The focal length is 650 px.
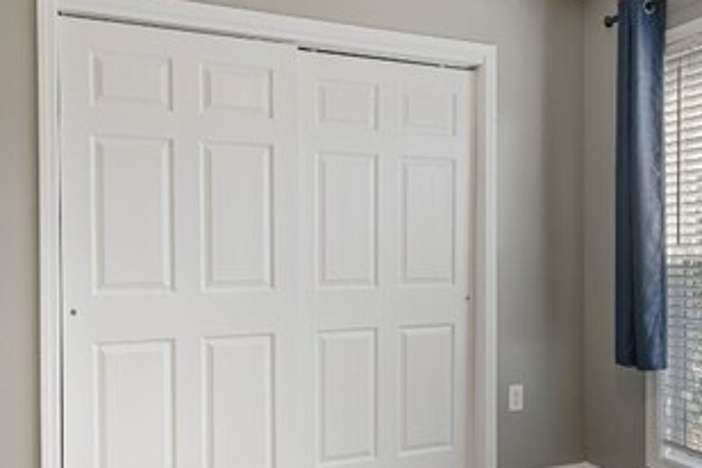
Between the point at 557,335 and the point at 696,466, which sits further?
the point at 557,335

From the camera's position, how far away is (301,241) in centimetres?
281

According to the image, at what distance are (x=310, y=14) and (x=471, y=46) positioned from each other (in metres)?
0.79

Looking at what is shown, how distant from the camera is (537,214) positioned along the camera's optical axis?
10.4 ft

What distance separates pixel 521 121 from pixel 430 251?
0.80m

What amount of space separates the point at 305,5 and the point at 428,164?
896 mm

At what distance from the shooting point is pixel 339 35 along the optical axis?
2.80 metres

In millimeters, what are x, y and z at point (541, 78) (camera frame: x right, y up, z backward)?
(962, 779, -3204)

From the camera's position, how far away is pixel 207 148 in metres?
2.64

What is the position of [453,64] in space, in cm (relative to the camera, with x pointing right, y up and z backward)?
(49, 81, -307)

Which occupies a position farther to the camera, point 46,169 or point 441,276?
point 441,276

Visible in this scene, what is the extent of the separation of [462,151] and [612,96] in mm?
782

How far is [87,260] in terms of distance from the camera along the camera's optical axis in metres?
2.47

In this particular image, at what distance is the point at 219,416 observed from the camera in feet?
8.76

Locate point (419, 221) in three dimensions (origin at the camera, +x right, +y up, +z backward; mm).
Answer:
(326, 57, -3027)

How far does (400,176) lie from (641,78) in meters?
1.12

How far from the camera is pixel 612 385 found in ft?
10.1

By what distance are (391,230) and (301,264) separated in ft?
1.52

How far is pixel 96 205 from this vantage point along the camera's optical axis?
2.49 m

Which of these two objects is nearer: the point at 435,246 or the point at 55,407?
the point at 55,407

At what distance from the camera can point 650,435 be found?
112 inches
